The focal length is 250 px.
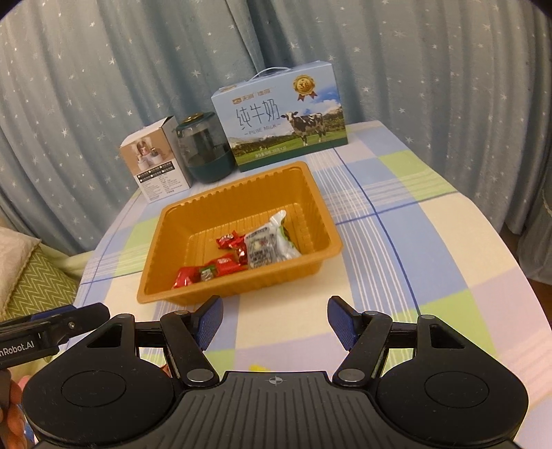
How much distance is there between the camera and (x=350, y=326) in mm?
96

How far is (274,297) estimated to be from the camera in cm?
32.9

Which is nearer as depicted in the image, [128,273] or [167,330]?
[167,330]

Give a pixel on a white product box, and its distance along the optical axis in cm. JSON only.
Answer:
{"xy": [155, 169], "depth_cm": 59.1}

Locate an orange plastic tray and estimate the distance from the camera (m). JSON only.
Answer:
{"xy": [193, 221], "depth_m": 0.458}

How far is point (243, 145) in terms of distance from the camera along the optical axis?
572mm

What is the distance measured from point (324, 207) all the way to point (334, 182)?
0.557ft

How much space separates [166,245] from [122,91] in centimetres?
60.9

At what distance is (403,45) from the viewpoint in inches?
21.12

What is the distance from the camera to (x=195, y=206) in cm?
44.4

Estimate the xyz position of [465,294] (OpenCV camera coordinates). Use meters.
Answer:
(0.227, 0.066, 0.243)

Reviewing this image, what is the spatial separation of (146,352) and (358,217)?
1.244 ft

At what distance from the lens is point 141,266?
45.8cm

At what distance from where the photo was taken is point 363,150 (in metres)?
0.539

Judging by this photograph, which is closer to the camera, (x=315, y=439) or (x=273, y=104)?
(x=315, y=439)

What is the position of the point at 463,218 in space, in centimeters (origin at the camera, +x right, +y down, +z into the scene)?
(28.9, -3.2, 32.1)

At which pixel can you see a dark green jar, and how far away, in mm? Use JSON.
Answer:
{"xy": [205, 152], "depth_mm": 561}

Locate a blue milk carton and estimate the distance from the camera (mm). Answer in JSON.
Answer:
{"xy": [279, 121], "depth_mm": 538}

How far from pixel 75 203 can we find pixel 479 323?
137.3 cm

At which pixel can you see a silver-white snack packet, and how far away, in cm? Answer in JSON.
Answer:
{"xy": [266, 242], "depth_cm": 35.7}

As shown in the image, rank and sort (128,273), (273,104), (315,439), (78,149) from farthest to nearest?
1. (78,149)
2. (273,104)
3. (128,273)
4. (315,439)

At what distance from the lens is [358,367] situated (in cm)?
6.0
